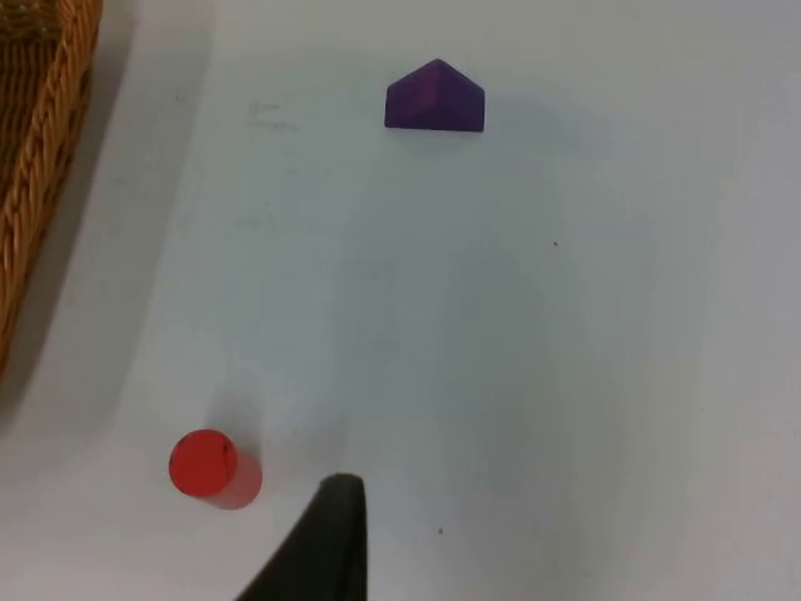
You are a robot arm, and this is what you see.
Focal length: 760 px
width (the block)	4.1 cm
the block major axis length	5.8 cm
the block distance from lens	42.6 cm
